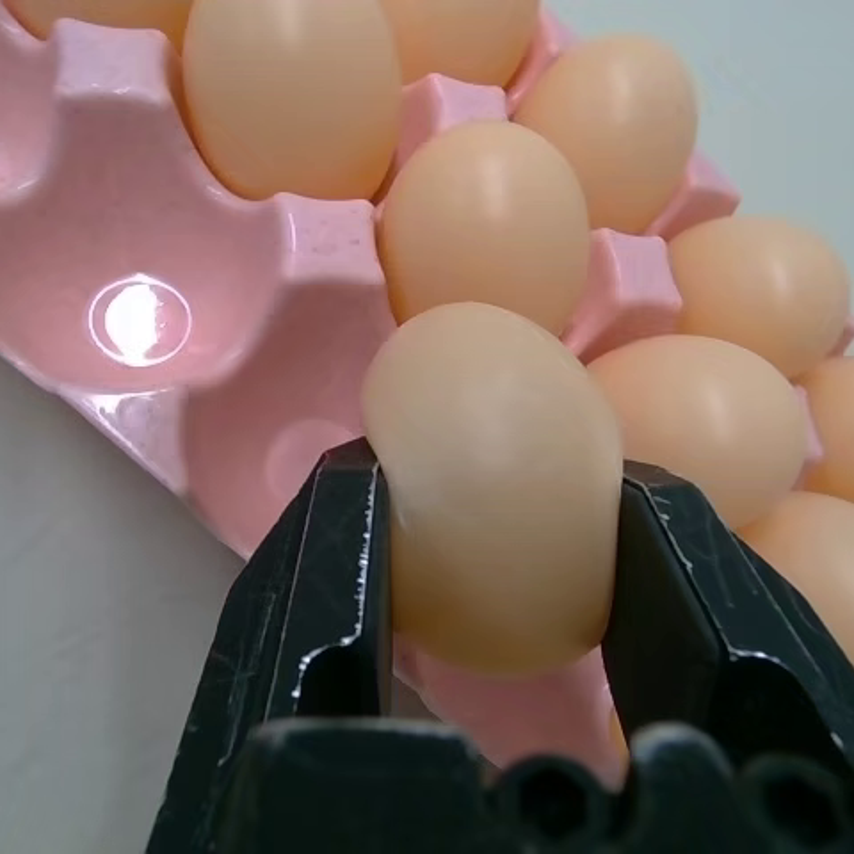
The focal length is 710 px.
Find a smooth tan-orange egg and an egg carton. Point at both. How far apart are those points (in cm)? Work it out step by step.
Smooth tan-orange egg: pixel (292, 80), depth ≈ 11.7 cm
Egg carton: pixel (209, 324), depth ≈ 12.3 cm
Difference in the image plane ≈ 4.3 cm
Depth difference = 12.3 − 11.7 = 0.6 cm
Distance = √(difference in the image plane² + depth difference²) = √(4.3² + 0.6²) = 4.3 cm
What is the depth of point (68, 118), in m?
0.115
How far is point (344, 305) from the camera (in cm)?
11.8
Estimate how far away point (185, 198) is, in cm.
12.5
